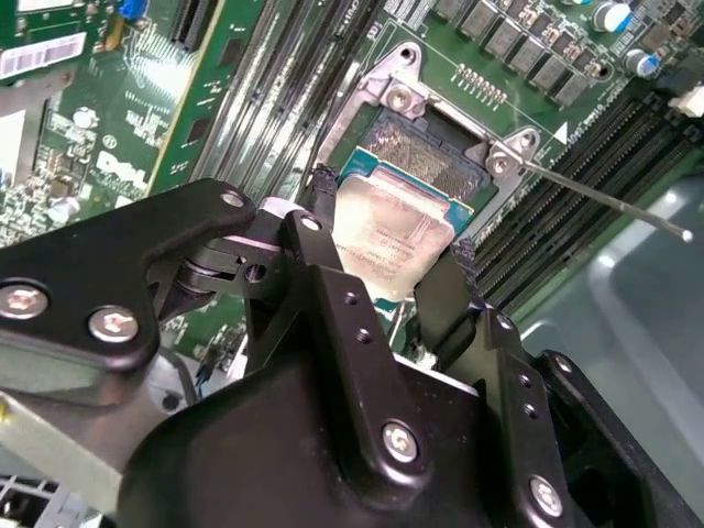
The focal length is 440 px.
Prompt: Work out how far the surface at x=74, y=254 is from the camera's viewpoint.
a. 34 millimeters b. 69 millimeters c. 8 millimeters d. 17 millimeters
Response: b

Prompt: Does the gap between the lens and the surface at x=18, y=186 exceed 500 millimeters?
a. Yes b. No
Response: b

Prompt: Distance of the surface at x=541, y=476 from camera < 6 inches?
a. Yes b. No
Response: a

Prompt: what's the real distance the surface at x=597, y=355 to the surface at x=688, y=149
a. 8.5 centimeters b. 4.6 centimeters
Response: a

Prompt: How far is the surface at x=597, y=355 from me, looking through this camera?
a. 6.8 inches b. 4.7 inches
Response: a

